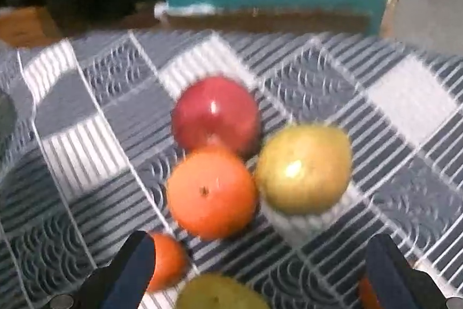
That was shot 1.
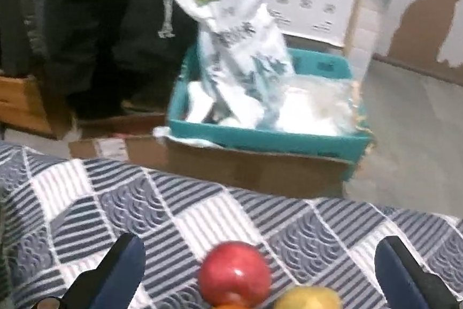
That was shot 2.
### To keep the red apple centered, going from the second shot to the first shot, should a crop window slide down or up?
up

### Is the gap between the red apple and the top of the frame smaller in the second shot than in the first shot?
no

